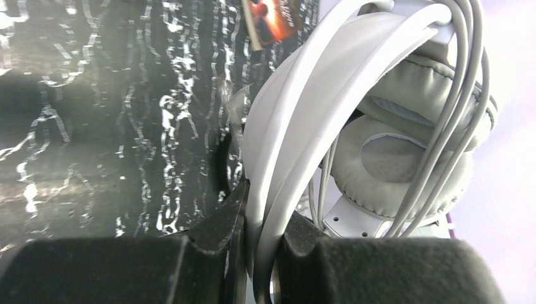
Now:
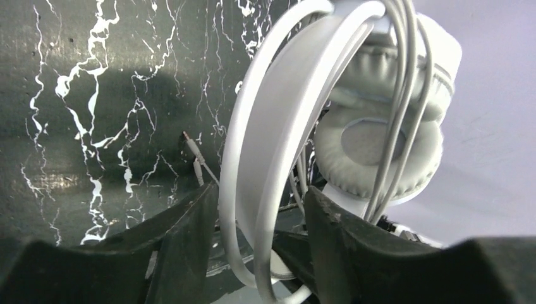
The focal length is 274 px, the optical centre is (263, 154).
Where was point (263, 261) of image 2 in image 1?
moved
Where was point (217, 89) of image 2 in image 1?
[140, 102]
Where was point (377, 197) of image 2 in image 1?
moved
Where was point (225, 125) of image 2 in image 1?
[149, 139]
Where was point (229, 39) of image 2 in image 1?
[154, 53]
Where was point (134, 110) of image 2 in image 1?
[42, 119]
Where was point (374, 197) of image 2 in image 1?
moved
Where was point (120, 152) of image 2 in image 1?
[22, 165]
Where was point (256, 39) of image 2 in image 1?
[183, 55]
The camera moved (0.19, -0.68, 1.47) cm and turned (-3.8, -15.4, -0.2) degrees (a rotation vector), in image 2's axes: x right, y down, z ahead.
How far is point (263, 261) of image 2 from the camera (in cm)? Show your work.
Match in image 1: it moved, so can't triangulate
Depth by eye: about 11.6 cm
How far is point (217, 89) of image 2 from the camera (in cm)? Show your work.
Match in image 1: (140, 102)
Lens distortion: small
Corrected for the turn = (140, 102) rotated by (3.8, 15.4, 0.2) degrees = (220, 87)
Disparity in x = 220 - 217 = 3 px, too small to triangulate
Depth by eye: about 37.9 cm
